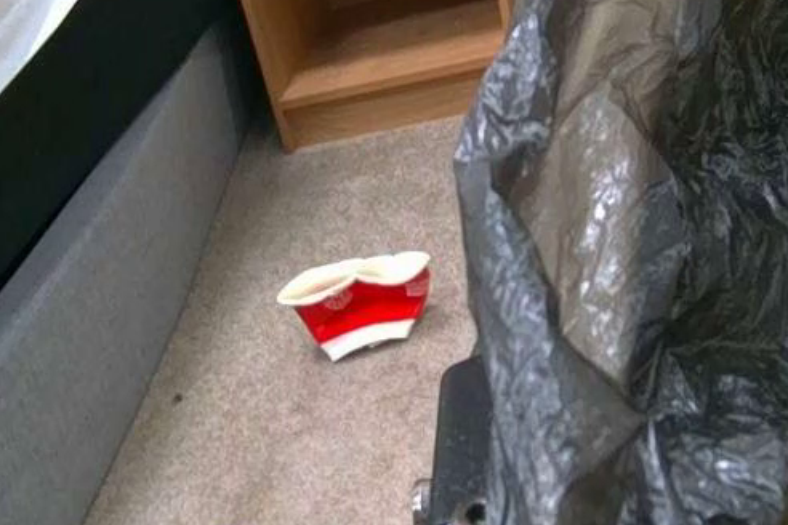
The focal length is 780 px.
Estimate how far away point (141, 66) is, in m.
0.882
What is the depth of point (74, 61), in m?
0.782
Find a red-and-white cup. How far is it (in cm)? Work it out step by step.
Position in the image: (357, 304)
Opposite edges: (302, 321), (427, 280)
Span in pixels = √((427 − 302)² + (321 − 280)²) = 132 px
Physical span ≈ 13.6 cm
Depth = focal length × physical span ÷ span in pixels = 780 × 13.6 ÷ 132 = 80.4 cm
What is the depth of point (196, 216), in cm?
94.3
